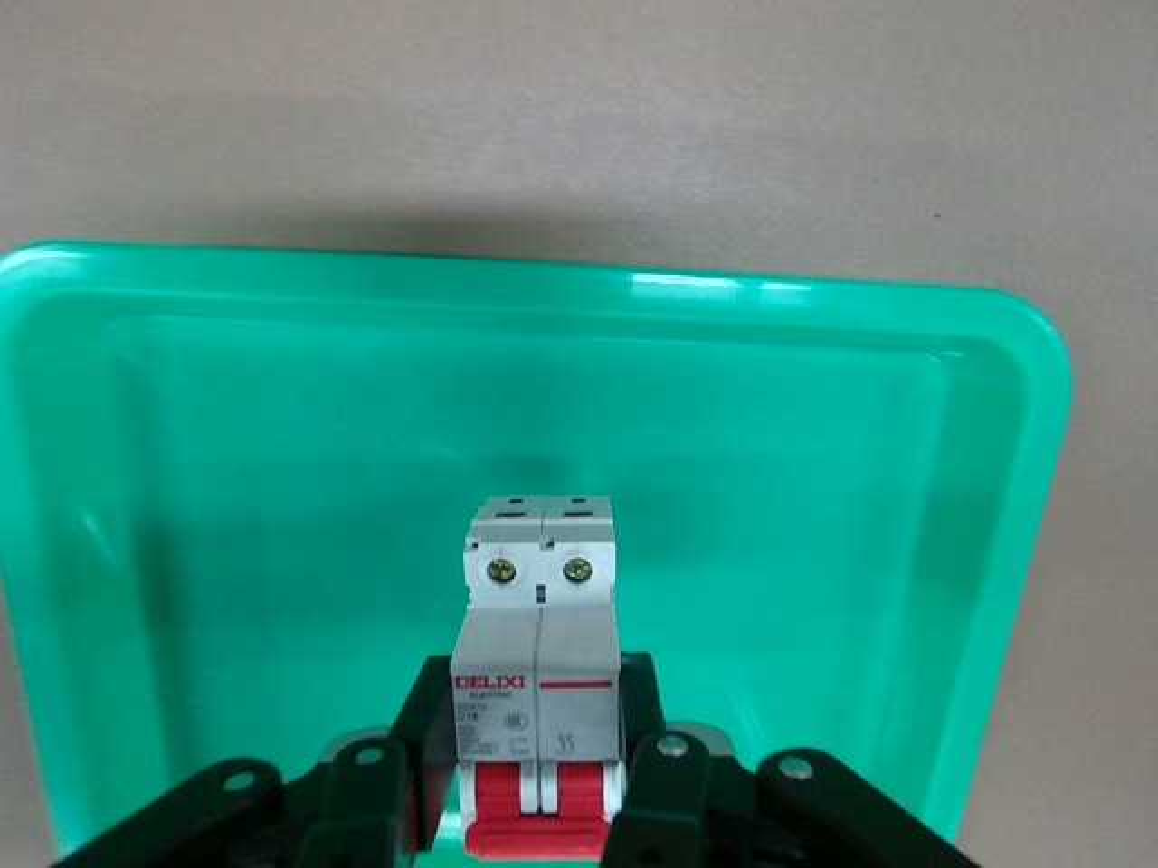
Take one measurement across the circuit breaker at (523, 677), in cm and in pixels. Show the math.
Actual size ≈ 3.4 cm
Edges: (453, 680), (618, 675)
Size in pixels = √((618 - 453)² + (680 - 675)²) = 165 px
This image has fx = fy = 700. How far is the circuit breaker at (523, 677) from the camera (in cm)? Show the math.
Distance from the camera = focal length × actual size / size in pixels = 700 × 3.4 / 165 = 14.4 cm
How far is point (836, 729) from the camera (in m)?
0.281
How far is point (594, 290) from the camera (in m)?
0.200
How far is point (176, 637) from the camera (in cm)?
25.7
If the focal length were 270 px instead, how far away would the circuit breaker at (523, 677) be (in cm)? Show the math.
Distance from the camera = focal length × actual size / size in pixels = 270 × 3.4 / 165 = 5.6 cm
